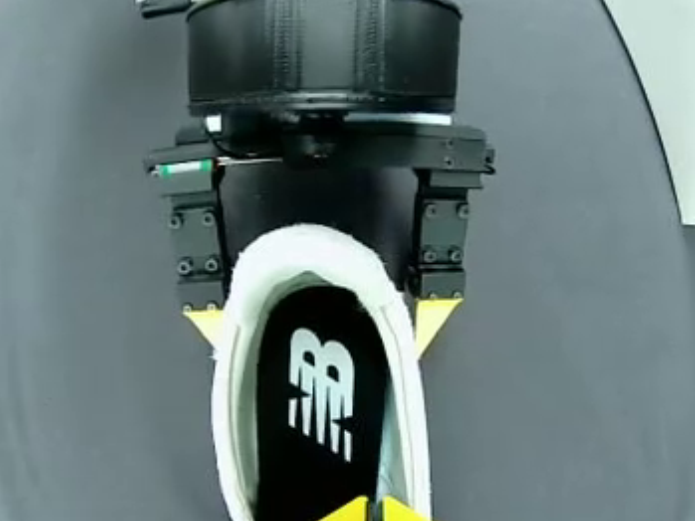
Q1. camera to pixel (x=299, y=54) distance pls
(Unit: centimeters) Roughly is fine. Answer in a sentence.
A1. The distance from the camera to pixel (x=299, y=54) is 8 cm.

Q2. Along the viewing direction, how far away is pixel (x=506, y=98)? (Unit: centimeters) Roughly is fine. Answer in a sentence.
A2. The range from the camera to pixel (x=506, y=98) is 25 cm.

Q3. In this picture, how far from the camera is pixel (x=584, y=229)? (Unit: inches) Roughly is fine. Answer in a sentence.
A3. The estimated depth of pixel (x=584, y=229) from the camera is 9 in.

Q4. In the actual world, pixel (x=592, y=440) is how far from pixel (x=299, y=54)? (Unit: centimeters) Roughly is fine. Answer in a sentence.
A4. Pixel (x=592, y=440) and pixel (x=299, y=54) are 25 cm apart.

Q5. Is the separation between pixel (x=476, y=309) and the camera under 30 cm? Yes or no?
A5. yes

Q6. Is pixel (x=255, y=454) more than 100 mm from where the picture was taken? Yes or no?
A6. yes

